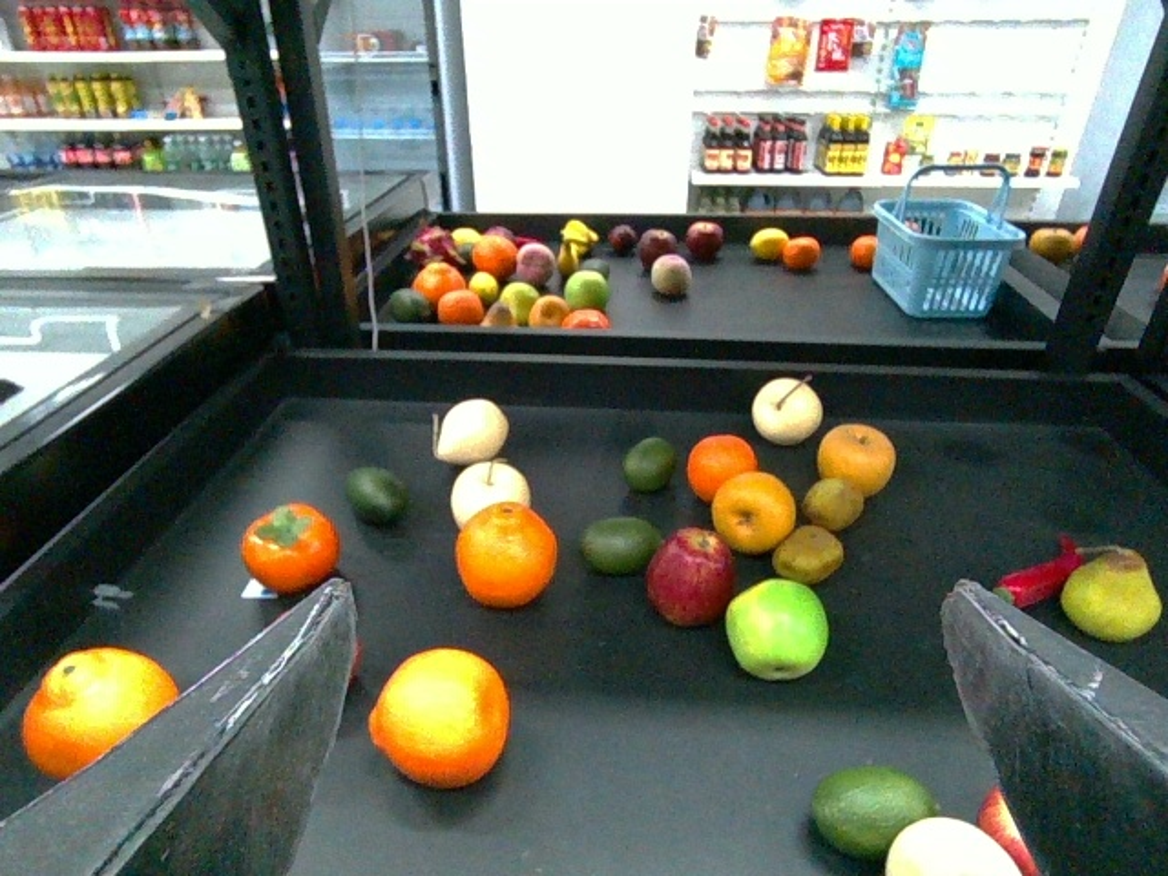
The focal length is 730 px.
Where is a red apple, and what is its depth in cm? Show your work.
Position in the image: (692, 577)
Endpoints: (670, 620), (714, 531)
Apparent size = √((714 - 670)² + (620 - 531)²) = 99 px
Real size ≈ 9.1 cm
Distance from the camera = focal length · real size / apparent size = 730 · 9.1 / 99 = 67.1 cm
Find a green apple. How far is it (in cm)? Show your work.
Position in the image: (780, 626)
Endpoints: (725, 630), (829, 630)
Apparent size = 829 - 725 = 104 px
Real size ≈ 8.5 cm
Distance from the camera = focal length · real size / apparent size = 730 · 8.5 / 104 = 59.7 cm
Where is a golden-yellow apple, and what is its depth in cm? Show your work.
Position in the image: (752, 513)
Endpoints: (724, 482), (782, 540)
Apparent size = √((782 - 724)² + (540 - 482)²) = 82 px
Real size ≈ 8.3 cm
Distance from the camera = focal length · real size / apparent size = 730 · 8.3 / 82 = 73.9 cm
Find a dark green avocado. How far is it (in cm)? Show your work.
Position in the image: (378, 495)
Endpoints: (347, 497), (407, 497)
Apparent size = 407 - 347 = 60 px
Real size ≈ 6.6 cm
Distance from the camera = focal length · real size / apparent size = 730 · 6.6 / 60 = 80.3 cm
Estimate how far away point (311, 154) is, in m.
0.921
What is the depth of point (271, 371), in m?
1.023
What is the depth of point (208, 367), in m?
0.910
